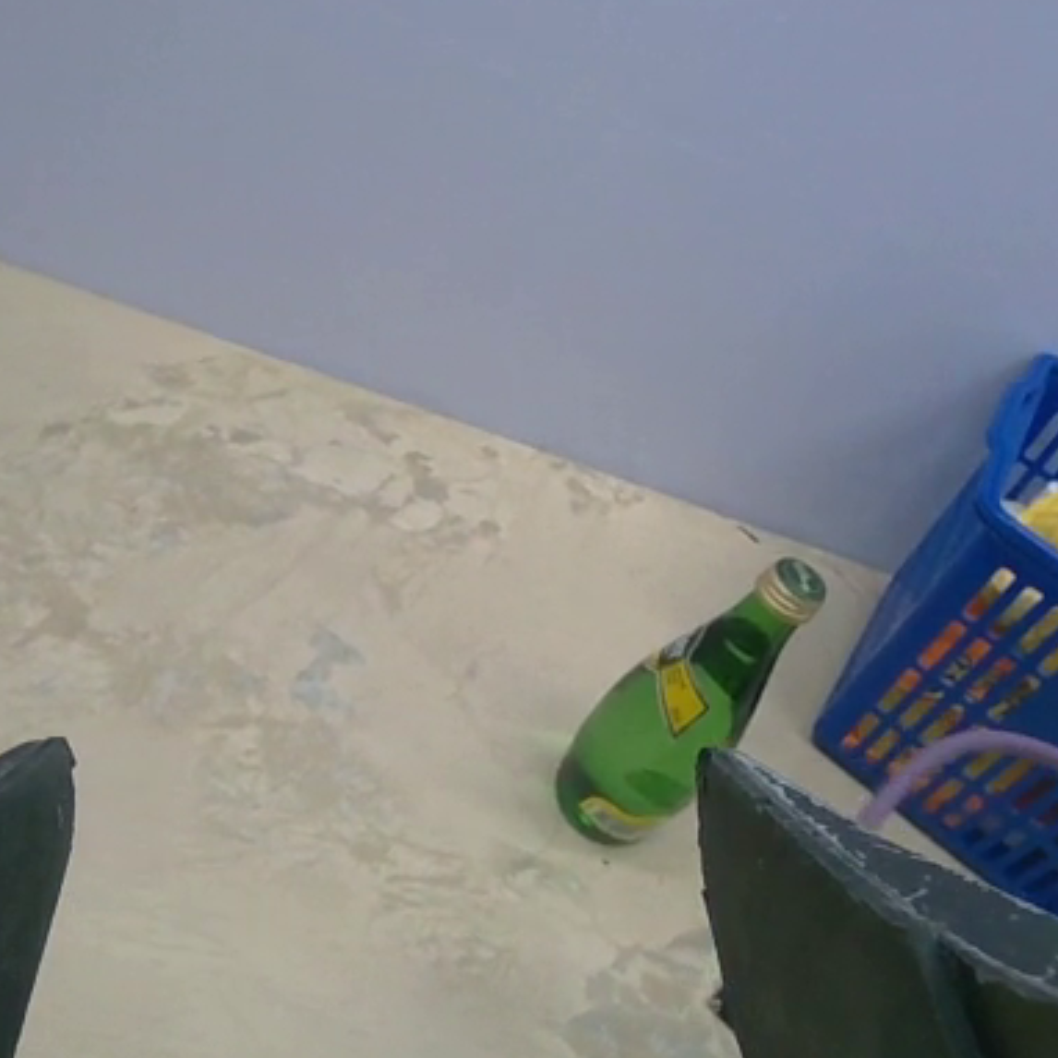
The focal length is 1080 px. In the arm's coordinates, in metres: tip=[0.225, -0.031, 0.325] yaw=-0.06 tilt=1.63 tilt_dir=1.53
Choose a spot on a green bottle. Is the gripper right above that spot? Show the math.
Green bottle: at (691, 699)
Going straight down, the gripper lands: below the image
Gap right in the image ~ 0.212 m
Gap up in the image ~ 0.230 m
Image right, in the arm's axes = (cos(yaw), sin(yaw)) = (cos(-0.06), sin(-0.06)) = (0.998, -0.060)
Image up, in the arm's axes = (-sin(yaw), cos(yaw)) = (0.060, 0.998)
Move = gap right * image right + gap up * image up = 0.212 * (0.998, -0.060) + 0.230 * (0.060, 0.998) = (0.225, 0.217) m
New position = tip + move = (0.225, -0.031) + (0.225, 0.217) = (0.450, 0.186) m
Length of the move = sqrt(0.225**2 + 0.217**2) = 0.313 m
Lined up (within 0.02 m)? 0.313 >= 0.02, so no
